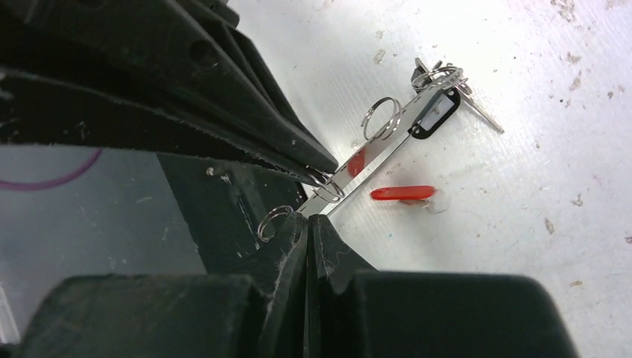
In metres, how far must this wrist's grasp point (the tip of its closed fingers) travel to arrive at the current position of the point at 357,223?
0.13

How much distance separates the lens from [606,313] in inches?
8.45

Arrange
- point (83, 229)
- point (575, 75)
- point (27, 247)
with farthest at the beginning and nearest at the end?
point (27, 247) → point (83, 229) → point (575, 75)

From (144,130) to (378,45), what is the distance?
208 millimetres

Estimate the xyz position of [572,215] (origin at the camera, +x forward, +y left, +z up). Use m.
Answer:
(0.218, -0.176, -0.026)

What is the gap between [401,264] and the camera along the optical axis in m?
0.26

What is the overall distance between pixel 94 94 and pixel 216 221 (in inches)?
9.86

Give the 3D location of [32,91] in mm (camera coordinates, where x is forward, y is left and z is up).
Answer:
(76, 67, 21)

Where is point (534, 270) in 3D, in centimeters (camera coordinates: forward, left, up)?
(22.8, -15.7, -6.5)

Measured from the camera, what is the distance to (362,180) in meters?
0.27

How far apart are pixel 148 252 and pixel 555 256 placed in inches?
15.08

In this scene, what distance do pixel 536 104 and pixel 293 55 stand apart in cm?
19.1

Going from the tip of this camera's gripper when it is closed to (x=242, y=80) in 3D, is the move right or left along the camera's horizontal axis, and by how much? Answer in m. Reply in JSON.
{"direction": "left", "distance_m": 0.021}

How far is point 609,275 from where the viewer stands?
0.697 feet

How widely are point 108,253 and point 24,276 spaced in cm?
18.6

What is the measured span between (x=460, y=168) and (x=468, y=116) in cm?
3.9

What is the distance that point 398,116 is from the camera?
15.3 centimetres

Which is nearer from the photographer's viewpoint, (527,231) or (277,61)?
(527,231)

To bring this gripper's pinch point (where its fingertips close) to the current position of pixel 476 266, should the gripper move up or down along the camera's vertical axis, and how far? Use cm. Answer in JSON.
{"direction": "down", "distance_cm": 4.8}

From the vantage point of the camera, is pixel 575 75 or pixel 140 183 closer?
pixel 575 75

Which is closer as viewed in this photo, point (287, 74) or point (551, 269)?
point (551, 269)

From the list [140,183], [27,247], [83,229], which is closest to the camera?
[140,183]

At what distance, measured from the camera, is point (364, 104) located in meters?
0.26

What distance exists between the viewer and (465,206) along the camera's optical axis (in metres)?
0.24

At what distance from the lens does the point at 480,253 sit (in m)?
0.24

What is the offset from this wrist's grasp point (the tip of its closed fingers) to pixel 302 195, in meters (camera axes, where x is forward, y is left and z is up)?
(0.142, 0.007, 0.003)

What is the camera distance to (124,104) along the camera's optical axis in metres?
0.09
